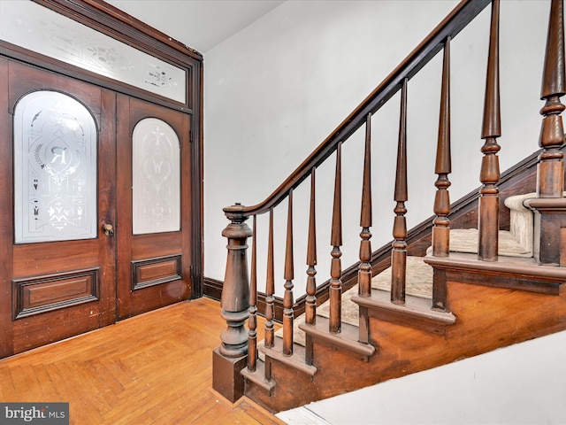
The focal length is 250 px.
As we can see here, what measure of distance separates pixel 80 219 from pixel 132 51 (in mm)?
1632

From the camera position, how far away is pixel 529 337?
0.66 meters

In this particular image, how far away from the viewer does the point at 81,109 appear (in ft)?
6.65

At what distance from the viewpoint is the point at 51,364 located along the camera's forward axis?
1637mm

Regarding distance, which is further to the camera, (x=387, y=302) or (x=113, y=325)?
(x=113, y=325)

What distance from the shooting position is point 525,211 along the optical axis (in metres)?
0.89

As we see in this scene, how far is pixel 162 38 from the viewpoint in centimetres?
249

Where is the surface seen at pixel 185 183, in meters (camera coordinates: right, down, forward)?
(-1.09, -0.32, 2.75)

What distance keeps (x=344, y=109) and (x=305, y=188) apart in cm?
68

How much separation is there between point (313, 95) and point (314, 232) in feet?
4.65

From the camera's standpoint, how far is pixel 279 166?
2.24 metres

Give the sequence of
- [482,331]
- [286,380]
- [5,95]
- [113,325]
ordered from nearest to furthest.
[482,331], [286,380], [5,95], [113,325]

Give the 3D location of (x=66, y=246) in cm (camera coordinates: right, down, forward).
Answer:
(-173, 27, 197)

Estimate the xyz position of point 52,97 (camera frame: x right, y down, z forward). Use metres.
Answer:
(-1.77, -0.88, 1.89)

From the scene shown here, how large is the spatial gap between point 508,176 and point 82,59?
3.21 m

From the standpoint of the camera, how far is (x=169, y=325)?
7.15 ft

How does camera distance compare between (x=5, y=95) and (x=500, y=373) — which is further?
(x=5, y=95)

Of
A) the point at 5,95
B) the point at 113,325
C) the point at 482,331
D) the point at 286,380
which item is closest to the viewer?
the point at 482,331

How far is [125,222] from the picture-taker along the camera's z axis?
2.29 meters

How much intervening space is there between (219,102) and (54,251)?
6.63ft

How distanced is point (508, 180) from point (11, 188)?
3.24 metres

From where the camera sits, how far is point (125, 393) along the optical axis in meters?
1.38

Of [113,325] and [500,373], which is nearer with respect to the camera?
[500,373]
